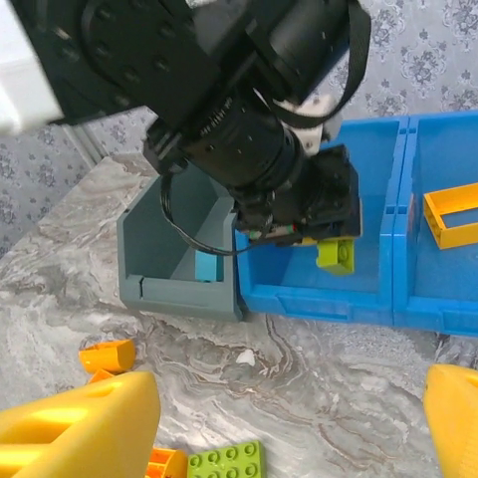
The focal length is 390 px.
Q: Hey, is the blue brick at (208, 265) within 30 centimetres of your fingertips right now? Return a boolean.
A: False
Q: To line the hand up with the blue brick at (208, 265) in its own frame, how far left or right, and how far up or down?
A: Left 9.6 centimetres / down 16.3 centimetres
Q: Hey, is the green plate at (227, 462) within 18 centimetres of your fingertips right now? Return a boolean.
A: False
